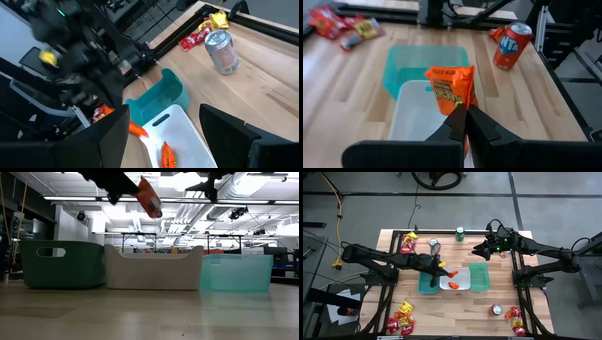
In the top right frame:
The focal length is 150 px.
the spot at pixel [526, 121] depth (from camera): 350 millimeters.
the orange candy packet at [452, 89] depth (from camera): 116 millimeters.
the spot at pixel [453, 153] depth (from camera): 35 millimeters.
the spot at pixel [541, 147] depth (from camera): 35 millimeters.
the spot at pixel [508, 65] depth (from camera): 429 millimeters.
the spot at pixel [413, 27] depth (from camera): 538 millimeters.
